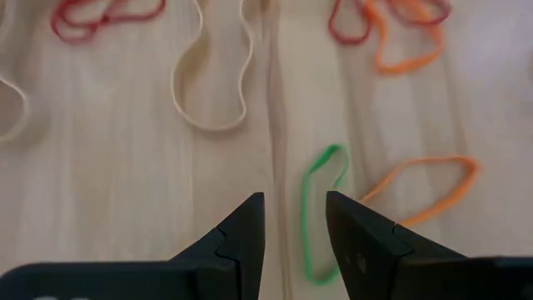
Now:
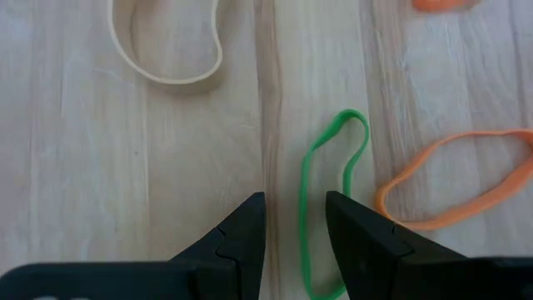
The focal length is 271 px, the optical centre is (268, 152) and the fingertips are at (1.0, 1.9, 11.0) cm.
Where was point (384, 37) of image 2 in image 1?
[358, 93]
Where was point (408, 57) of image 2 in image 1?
[375, 107]
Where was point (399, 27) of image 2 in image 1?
[369, 86]
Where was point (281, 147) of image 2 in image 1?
[287, 171]
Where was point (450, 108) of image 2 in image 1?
[408, 142]
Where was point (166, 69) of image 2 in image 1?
[205, 119]
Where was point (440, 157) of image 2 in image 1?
[402, 177]
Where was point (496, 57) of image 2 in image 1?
[439, 107]
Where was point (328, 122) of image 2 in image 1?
[320, 153]
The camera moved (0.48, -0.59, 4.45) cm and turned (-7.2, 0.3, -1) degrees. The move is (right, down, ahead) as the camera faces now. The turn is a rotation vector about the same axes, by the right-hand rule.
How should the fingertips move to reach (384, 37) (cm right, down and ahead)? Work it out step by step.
Same point in image 1: (358, 93)
Lens distortion: small
With the camera's turn undone = (358, 93) rotated by (7.2, -0.3, 1) degrees = (361, 58)
Parallax in x = 361 - 384 = -23 px
Pixels from centre = 361 - 268 = 93 px
Depth = (focal length * move right - pixels from centre * move ahead) / parallax = (271 * 0.48 - 93 * 4.45) / (-23) = (130.08 - 413.85) / (-23) = -283.77 / (-23) = 12.3 cm
Right of the camera = (x - centre x) * depth / focal length = (384 - 268) * 12.3 / 271 = 5.3 cm
Down from the camera = (y - centre y) * depth / focal length = (37 - 152) * 12.3 / 271 = -5.2 cm
From the fingertips = (right, down, depth) - fingertips = (5.3, -5.2, 12.3) - (1.0, 1.9, 11.0) = (4.3, -7.1, 1.3) cm
Would the fingertips close on that exact spot? no
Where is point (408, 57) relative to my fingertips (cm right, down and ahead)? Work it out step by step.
Same point in image 1: (375, 107)
Lens distortion: small
With the camera's turn undone = (375, 107) rotated by (7.2, -0.3, 1) degrees = (378, 73)
Parallax in x = 378 - 408 = -30 px
Pixels from centre = 378 - 268 = 110 px
Depth = (focal length * move right - pixels from centre * move ahead) / parallax = (271 * 0.48 - 110 * 4.45) / (-30) = (130.08 - 489.5) / (-30) = -359.42 / (-30) = 12.0 cm
Right of the camera = (x - centre x) * depth / focal length = (408 - 268) * 12.0 / 271 = 6.2 cm
Down from the camera = (y - centre y) * depth / focal length = (57 - 152) * 12.0 / 271 = -4.2 cm
From the fingertips = (right, down, depth) - fingertips = (6.2, -4.2, 12.0) - (1.0, 1.9, 11.0) = (5.2, -6.1, 1.0) cm
Would the fingertips close on that exact spot? no
